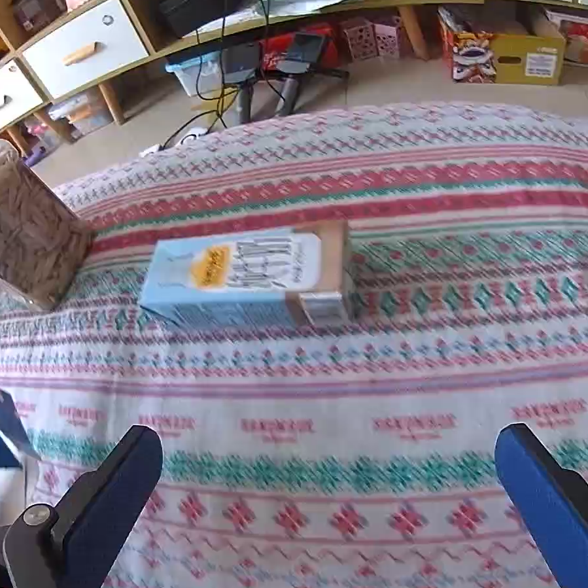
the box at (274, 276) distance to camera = 20.3 cm
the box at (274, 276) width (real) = 5.2 cm
